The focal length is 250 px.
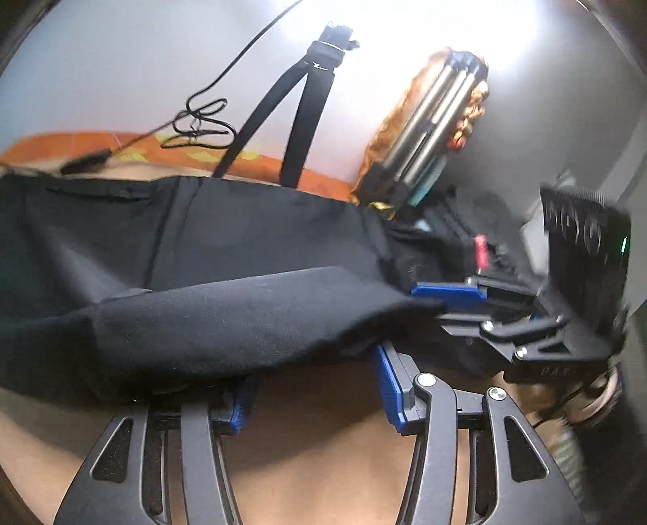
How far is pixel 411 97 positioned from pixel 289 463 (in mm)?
400

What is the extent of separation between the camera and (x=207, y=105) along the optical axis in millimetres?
263

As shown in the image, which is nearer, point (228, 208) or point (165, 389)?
point (165, 389)

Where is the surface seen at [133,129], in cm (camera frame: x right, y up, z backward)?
(-26.8, 20.1, -23.5)

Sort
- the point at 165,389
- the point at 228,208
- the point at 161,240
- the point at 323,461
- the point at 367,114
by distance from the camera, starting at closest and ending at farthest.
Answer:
the point at 165,389 < the point at 323,461 < the point at 161,240 < the point at 228,208 < the point at 367,114

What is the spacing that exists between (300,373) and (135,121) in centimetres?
38.0

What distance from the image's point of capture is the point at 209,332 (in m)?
0.069

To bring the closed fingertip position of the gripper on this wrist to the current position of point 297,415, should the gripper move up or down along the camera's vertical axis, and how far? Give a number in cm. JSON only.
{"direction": "down", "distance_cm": 6.7}

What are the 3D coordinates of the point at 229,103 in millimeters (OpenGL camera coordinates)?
(-127, 232, -271)

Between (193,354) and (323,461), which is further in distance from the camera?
(323,461)

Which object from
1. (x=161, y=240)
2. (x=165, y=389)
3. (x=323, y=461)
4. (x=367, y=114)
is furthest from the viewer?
(x=367, y=114)

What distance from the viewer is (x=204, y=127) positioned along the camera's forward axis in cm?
28.6

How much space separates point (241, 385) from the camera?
0.074 m

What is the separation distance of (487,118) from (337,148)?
1.118 ft

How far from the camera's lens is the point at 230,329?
7.2cm

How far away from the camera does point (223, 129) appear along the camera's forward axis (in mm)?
300

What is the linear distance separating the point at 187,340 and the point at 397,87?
13.96 inches

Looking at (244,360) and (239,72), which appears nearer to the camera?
(244,360)

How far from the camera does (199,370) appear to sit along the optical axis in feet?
0.210

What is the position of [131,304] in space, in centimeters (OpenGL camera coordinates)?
(-5.9, -1.1, -6.0)

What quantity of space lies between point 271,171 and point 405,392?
36.3 centimetres

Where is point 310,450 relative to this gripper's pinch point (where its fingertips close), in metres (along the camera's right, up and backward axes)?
(-0.007, -0.090, -0.007)

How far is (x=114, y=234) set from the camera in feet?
0.487

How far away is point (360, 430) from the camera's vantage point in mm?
161

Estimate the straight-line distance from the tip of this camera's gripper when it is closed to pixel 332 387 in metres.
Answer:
0.072

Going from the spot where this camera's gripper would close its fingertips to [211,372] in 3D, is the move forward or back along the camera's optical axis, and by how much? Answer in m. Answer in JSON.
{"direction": "back", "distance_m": 0.065}

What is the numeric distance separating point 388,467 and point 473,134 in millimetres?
555
